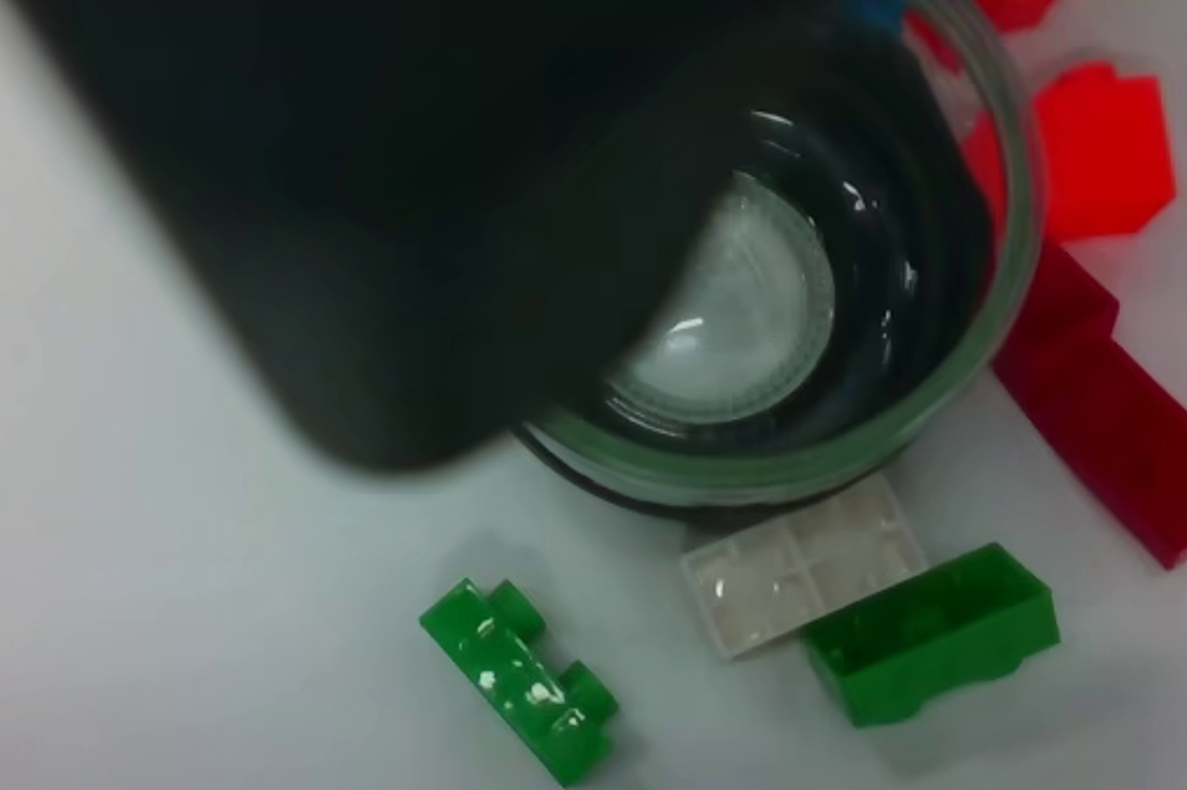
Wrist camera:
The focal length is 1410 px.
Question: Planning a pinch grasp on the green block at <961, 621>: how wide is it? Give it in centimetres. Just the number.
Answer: 1.7

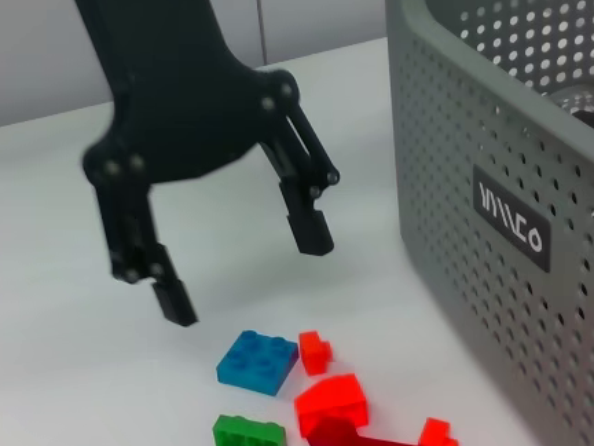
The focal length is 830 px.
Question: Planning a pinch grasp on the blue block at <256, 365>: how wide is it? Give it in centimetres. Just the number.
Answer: 3.3

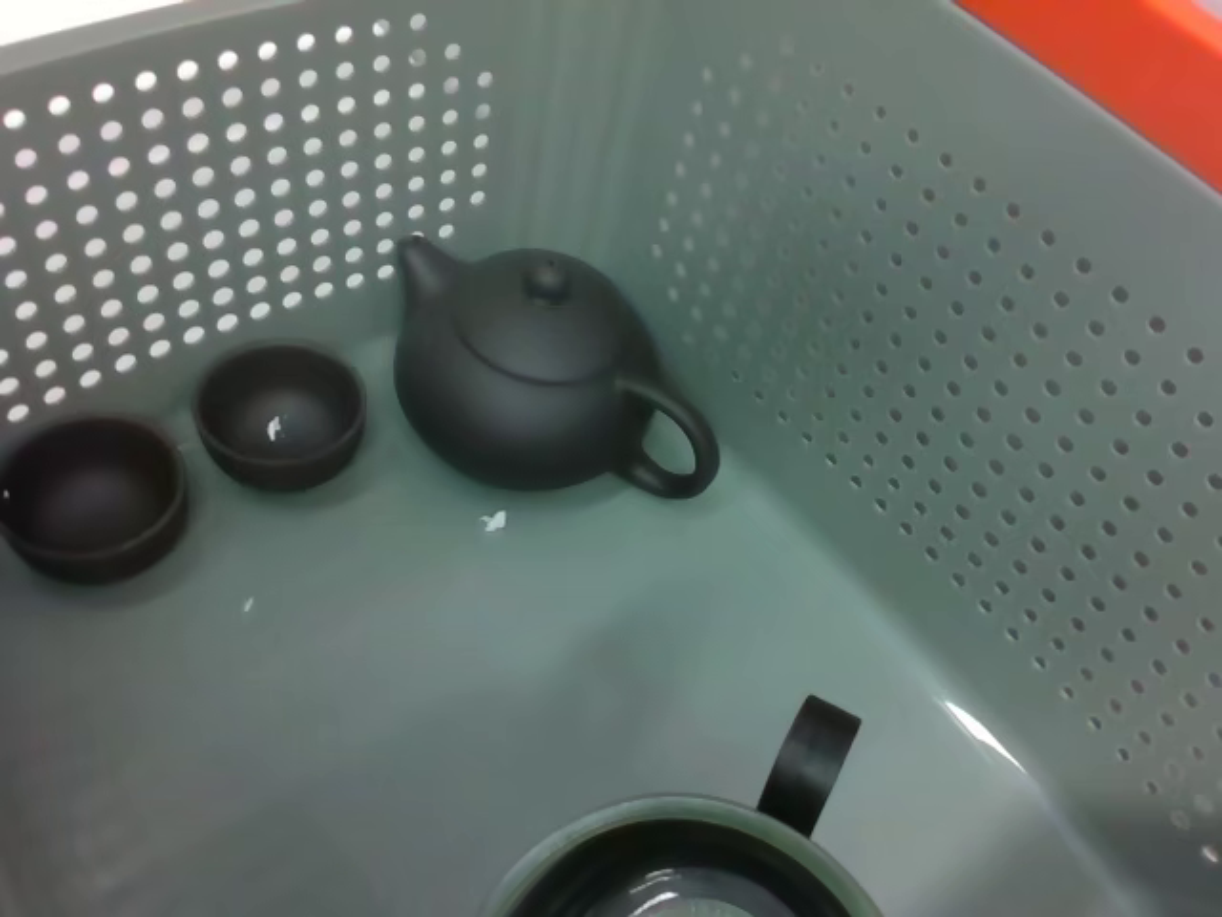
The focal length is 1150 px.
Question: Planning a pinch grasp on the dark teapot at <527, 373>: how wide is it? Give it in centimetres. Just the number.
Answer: 8.0

